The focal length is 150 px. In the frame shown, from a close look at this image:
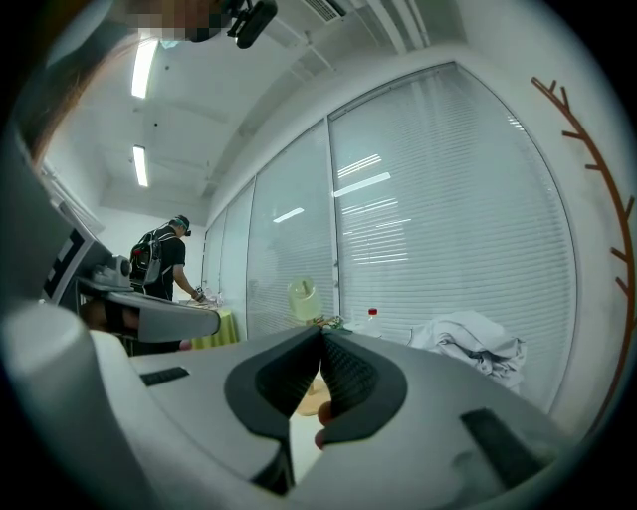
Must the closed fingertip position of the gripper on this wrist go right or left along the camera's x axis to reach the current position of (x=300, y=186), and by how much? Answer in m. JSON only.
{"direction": "left", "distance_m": 0.140}

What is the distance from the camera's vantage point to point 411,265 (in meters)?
0.557

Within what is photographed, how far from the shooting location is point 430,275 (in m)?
0.505

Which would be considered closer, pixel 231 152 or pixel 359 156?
pixel 359 156

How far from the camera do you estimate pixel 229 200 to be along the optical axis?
2254 millimetres

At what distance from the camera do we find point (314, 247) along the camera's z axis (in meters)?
0.893

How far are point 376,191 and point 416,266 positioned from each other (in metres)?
0.401

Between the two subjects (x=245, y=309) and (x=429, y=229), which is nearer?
(x=429, y=229)

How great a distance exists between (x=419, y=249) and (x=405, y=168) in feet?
1.269

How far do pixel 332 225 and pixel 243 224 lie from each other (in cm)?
132.0

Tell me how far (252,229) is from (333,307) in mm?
1193

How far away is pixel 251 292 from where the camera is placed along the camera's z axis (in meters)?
1.342

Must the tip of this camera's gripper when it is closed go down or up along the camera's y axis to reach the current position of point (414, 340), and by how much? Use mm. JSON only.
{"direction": "down", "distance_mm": 270}

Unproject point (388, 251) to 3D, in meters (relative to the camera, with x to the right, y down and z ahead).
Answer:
(0.303, 0.003, 0.627)

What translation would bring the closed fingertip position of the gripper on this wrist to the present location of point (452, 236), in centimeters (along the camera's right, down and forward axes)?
(51.5, -10.7, 35.8)

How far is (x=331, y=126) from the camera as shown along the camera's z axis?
961 millimetres

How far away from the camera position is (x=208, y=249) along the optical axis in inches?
120.90

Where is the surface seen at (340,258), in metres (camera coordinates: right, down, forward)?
(0.111, 0.040, 0.778)

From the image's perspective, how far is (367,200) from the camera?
2.353 ft

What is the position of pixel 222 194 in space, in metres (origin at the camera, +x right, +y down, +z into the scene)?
(-2.024, -1.166, 2.706)

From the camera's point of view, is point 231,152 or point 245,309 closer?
point 245,309

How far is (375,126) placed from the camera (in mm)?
723

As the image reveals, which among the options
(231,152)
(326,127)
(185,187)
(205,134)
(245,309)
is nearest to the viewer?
(326,127)

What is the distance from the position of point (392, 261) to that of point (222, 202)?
3123mm

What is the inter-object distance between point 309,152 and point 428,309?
1.262 m

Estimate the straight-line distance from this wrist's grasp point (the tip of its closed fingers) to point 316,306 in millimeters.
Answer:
211

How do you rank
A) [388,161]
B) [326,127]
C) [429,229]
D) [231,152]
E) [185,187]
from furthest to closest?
[185,187] → [231,152] → [326,127] → [388,161] → [429,229]
